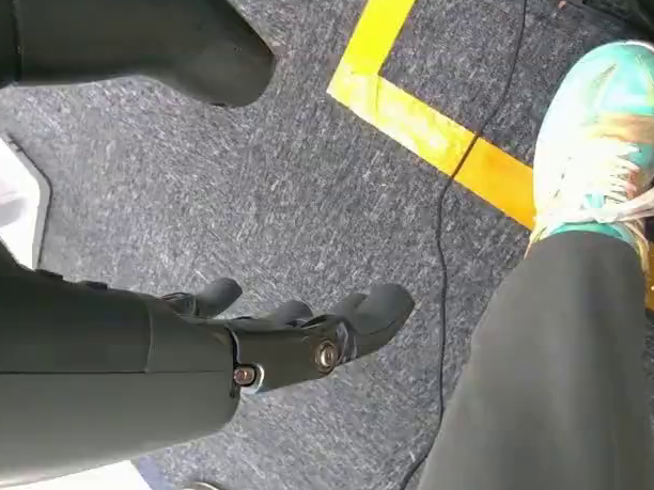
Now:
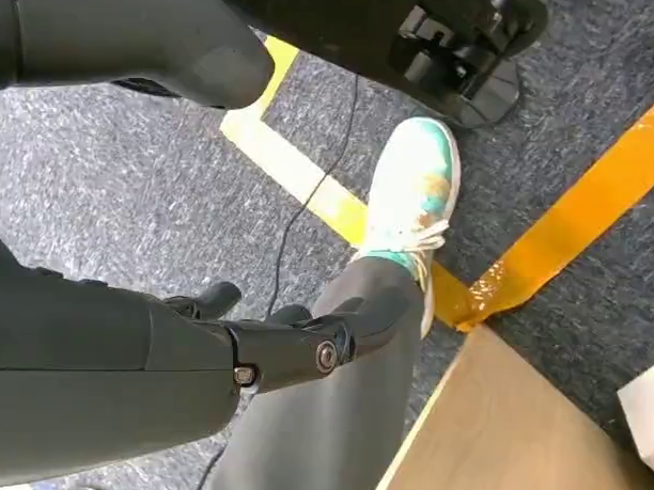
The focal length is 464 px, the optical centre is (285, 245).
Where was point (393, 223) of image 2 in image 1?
[588, 186]
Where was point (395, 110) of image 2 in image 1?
[568, 38]
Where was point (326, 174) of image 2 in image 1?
[469, 132]
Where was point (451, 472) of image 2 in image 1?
out of view
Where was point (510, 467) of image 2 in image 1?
out of view
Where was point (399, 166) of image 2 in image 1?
[586, 110]
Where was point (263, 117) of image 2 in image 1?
[381, 71]
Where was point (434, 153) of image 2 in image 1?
[639, 87]
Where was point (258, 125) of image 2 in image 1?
[375, 81]
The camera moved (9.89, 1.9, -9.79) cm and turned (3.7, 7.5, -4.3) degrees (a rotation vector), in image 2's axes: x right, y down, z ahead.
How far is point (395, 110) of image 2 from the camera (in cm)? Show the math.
Same point in image 1: (568, 38)
Lens distortion: small
With the camera's turn undone = (568, 38) rotated by (-3.7, -7.5, 4.3) degrees = (497, 103)
Shift in x = 497 - 395 = 102 px
Pixels from centre = 497 - 285 = 212 px
Depth = (focal length · move right - pixels from centre · move ahead) / shift = (464 · 9.89 - 212 · (-9.79)) / 102 = (4588.96 - (-2075.48)) / 102 = 6664.44 / 102 = 65.3 cm
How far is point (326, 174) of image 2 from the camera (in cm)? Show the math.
Same point in image 1: (469, 132)
Lens distortion: small
With the camera's turn undone = (469, 132) rotated by (-3.7, -7.5, 4.3) degrees = (406, 178)
Shift in x = 406 - 326 = 80 px
Pixels from centre = 406 - 285 = 121 px
Depth = (focal length · move right - pixels from centre · move ahead) / shift = (464 · 9.89 - 121 · (-9.79)) / 80 = (4588.96 - (-1184.59)) / 80 = 5773.55 / 80 = 72.2 cm
